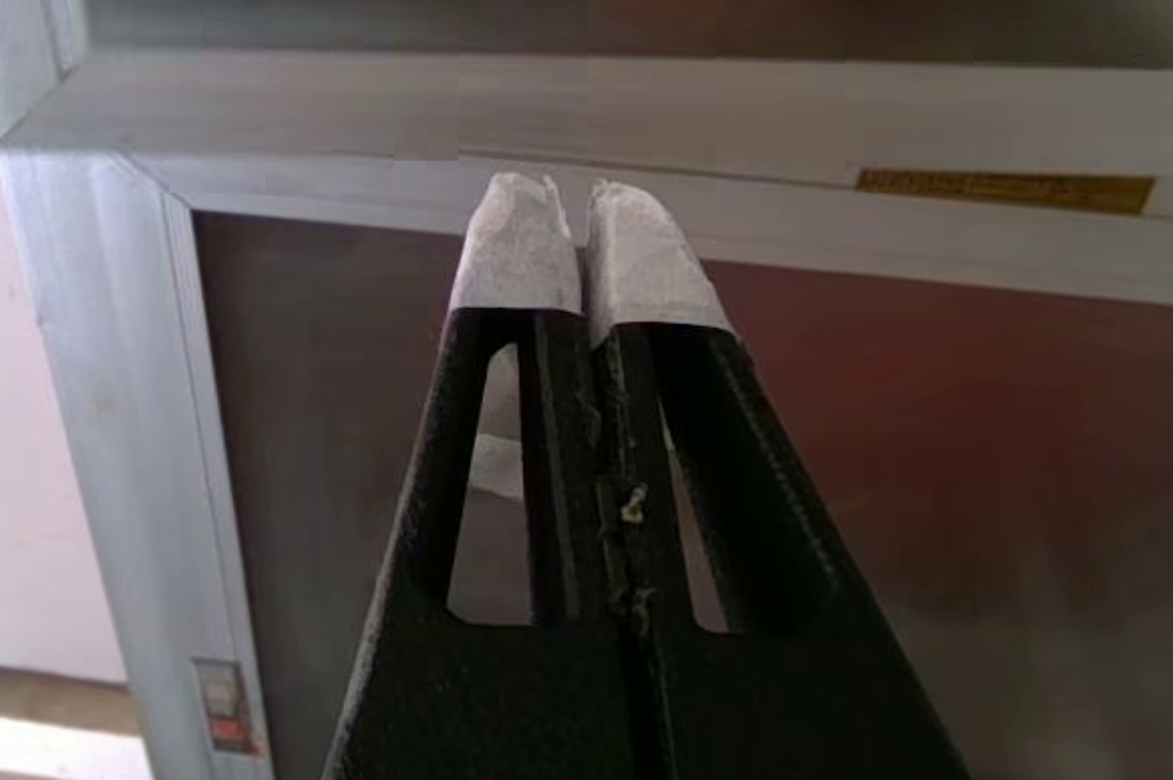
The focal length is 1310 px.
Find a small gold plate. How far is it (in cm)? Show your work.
Location: (1007, 191)
Edges: (853, 186), (1151, 196)
Apparent size = sqrt((1151 - 853)^2 + (196 - 186)^2) = 298 px
True size: about 8.9 cm
Distance = focal length * true size / apparent size = 1310 * 8.9 / 298 = 39.1 cm
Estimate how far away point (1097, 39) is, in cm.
38.3
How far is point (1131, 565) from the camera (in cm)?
50.7
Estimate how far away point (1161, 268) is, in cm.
41.5
